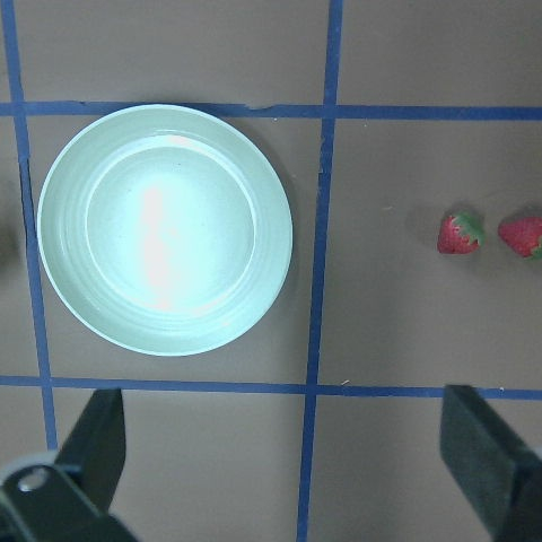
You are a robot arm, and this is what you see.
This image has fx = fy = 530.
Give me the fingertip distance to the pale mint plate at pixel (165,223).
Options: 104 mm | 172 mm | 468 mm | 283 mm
283 mm
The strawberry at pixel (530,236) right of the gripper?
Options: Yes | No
Yes
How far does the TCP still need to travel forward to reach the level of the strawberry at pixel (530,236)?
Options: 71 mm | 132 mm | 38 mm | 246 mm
246 mm
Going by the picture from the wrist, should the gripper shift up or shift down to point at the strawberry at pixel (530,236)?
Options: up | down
up
